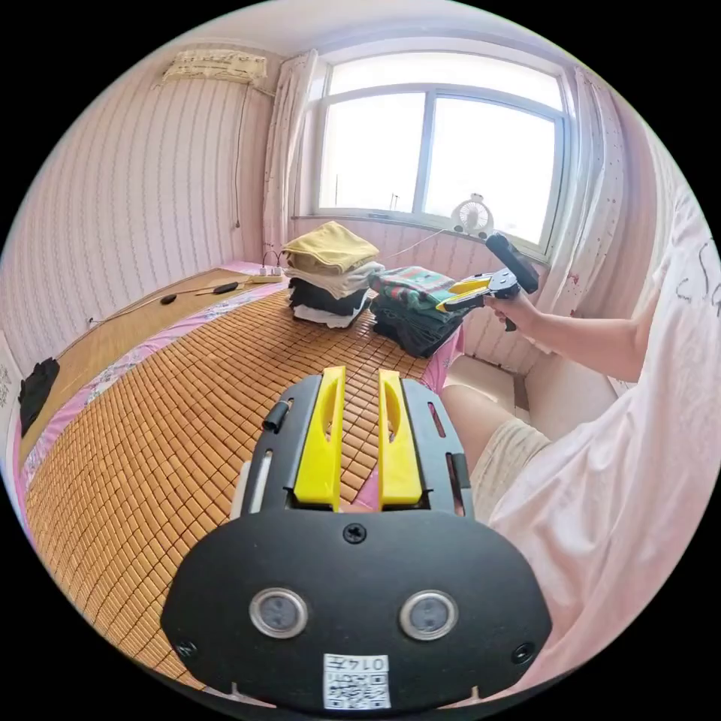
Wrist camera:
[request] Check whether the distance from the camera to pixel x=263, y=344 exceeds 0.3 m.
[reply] Yes.
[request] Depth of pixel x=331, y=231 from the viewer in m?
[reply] 0.72
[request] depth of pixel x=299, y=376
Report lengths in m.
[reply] 0.57
